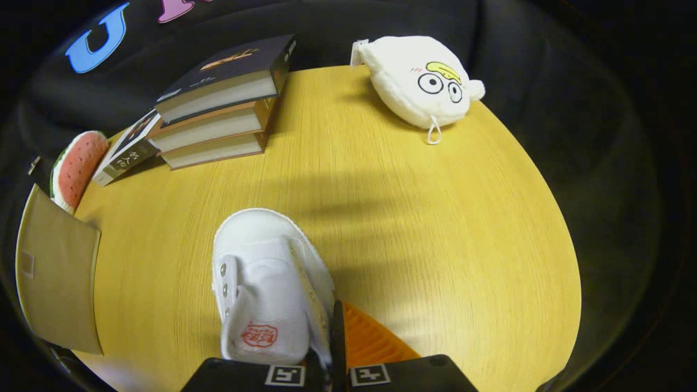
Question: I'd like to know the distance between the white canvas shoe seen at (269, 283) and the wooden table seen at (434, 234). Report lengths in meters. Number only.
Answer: 0.153

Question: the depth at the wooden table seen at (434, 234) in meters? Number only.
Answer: 0.203

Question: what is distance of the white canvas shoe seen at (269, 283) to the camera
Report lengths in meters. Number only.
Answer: 0.122

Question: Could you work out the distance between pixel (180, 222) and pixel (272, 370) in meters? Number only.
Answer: 0.247

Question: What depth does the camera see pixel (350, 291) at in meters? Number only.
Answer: 0.176

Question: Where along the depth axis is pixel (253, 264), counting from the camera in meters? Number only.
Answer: 0.134

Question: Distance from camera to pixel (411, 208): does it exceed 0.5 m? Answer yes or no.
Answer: no

